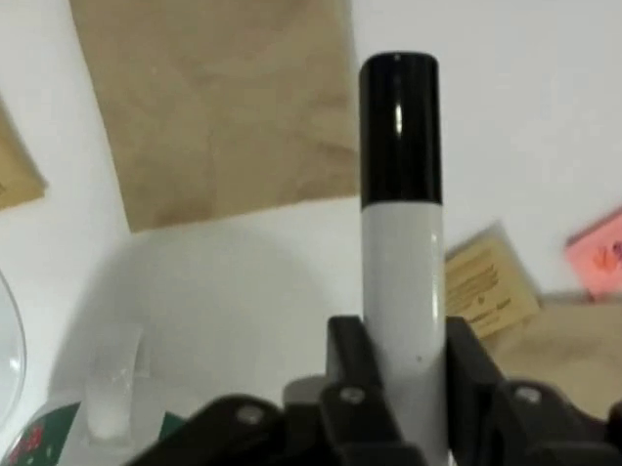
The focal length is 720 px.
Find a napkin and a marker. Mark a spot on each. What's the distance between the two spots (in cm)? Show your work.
Napkin: pixel (220, 78), depth ≈ 28.7 cm
Marker: pixel (403, 261), depth ≈ 15.2 cm
Difference across the image ≈ 9.1 cm
Depth difference = 28.7 - 15.2 = 13.5 cm
Distance = sqrt(difference across the image^2 + depth difference^2) = sqrt(9.1^2 + 13.5^2) = 16.3 cm
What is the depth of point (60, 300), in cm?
33.8
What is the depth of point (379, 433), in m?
0.115
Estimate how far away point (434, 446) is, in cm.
14.8
